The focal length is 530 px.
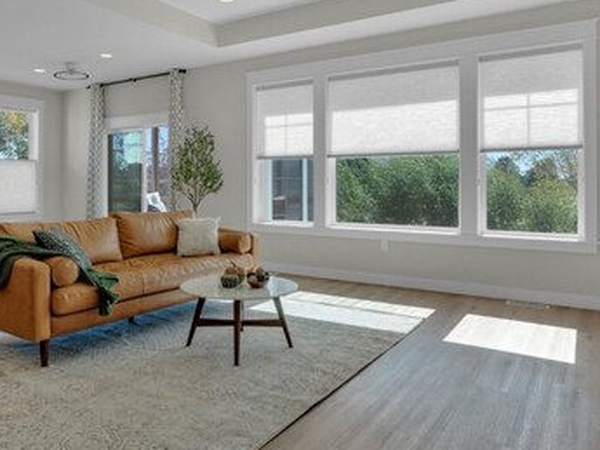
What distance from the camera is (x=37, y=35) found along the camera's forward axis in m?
5.28

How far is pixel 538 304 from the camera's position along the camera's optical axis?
17.6ft

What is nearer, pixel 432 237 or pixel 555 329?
pixel 555 329

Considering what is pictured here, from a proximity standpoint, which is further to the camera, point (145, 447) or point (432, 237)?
point (432, 237)

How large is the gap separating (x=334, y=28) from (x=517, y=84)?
6.26ft

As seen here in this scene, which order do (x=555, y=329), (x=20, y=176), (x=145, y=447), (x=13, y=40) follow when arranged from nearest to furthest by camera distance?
(x=145, y=447) < (x=555, y=329) < (x=13, y=40) < (x=20, y=176)

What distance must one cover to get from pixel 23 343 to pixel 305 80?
172 inches

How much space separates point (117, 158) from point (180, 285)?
16.0 feet

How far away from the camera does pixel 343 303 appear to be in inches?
209

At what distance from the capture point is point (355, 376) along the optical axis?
3470 mm

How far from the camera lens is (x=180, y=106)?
7.32 meters

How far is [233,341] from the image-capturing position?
3.70 m

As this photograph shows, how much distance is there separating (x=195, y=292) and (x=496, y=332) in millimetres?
2399

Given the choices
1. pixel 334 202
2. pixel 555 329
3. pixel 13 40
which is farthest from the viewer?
pixel 334 202

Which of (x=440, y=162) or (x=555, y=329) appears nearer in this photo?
(x=555, y=329)

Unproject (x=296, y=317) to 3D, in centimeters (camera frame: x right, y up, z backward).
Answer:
(-5, -78, -474)

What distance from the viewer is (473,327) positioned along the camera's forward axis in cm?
460

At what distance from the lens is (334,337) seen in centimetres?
418

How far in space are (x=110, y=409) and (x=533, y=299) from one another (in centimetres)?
417

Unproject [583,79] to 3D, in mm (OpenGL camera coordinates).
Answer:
(2578, 1367, -5105)

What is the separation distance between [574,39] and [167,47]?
423 cm

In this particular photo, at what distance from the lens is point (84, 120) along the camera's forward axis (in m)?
8.42

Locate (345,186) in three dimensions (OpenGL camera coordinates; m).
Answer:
(0.52, 0.49, -6.56)
